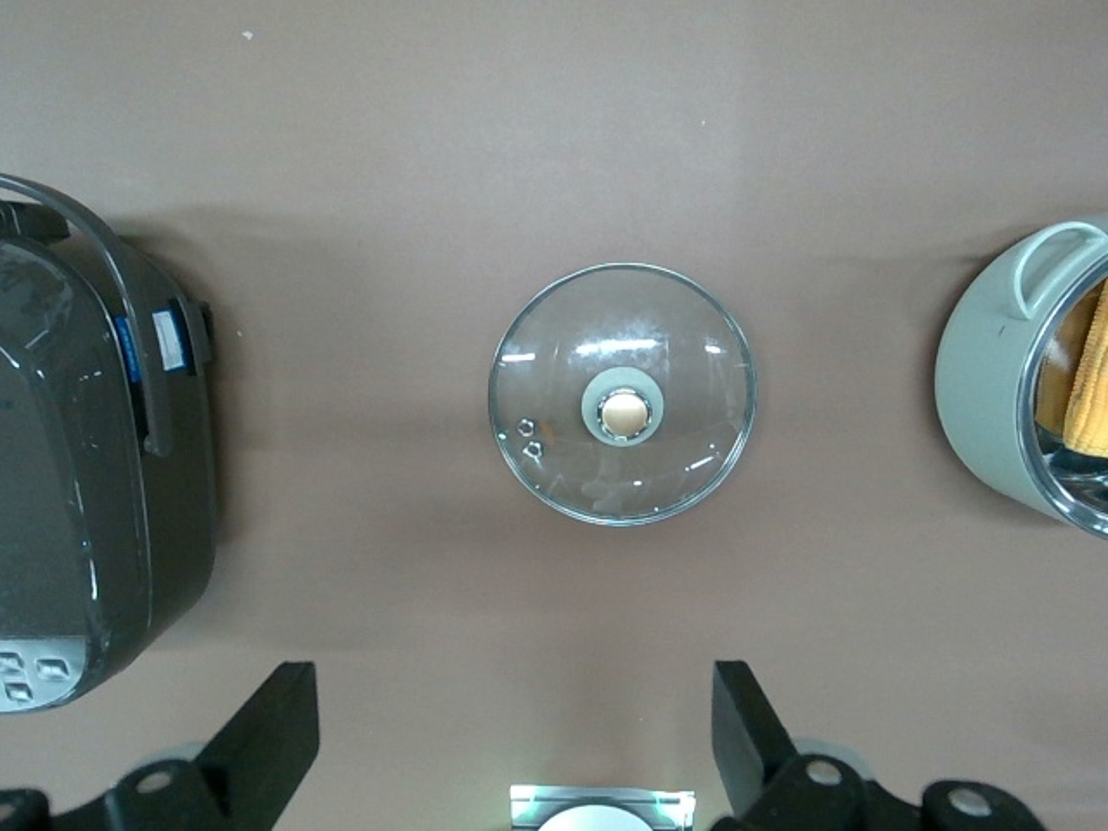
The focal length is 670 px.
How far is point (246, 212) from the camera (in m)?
0.566
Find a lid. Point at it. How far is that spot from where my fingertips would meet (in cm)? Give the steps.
Where the fingertips would meet: at (517, 676), depth ≈ 16.4 cm
Lid: at (620, 381), depth ≈ 55.8 cm
Ahead = object depth − fingertip depth = 55.8 − 16.4 = 39.4 cm
Right of the fingertips ≈ 6.1 cm
Down from the fingertips ≈ -9.6 cm
Distance = √(ahead² + right² + down²) = √(39.4² + 6.1² + (-9.6)²) = 41.0 cm
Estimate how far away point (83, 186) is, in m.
0.563
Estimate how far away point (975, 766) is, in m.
0.674
